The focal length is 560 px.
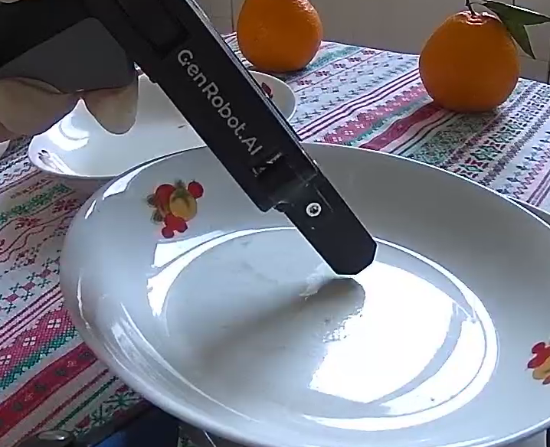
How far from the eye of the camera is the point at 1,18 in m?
0.168

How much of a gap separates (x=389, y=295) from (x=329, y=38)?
121.8cm

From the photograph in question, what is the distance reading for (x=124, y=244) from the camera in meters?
0.167

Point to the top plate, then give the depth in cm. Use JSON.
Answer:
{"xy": [324, 312], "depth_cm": 16.8}

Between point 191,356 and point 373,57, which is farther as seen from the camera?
point 373,57

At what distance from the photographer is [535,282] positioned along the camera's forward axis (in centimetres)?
16.5

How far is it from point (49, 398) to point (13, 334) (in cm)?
5.0

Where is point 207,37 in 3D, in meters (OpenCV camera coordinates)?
(-0.018, -0.049, 0.143)

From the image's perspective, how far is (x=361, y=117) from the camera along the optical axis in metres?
0.425

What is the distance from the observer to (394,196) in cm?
20.9

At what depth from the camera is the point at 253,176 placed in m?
0.160

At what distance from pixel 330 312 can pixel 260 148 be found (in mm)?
53

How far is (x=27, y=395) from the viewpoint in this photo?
0.208m

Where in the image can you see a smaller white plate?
(109, 136)

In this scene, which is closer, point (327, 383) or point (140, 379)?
point (140, 379)

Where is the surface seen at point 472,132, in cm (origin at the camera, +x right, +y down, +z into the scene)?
(14.2, -6.9, 39.6)

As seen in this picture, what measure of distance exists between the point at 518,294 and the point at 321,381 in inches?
2.75

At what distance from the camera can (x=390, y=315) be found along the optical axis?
16.7 centimetres

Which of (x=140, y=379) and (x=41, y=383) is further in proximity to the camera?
(x=41, y=383)
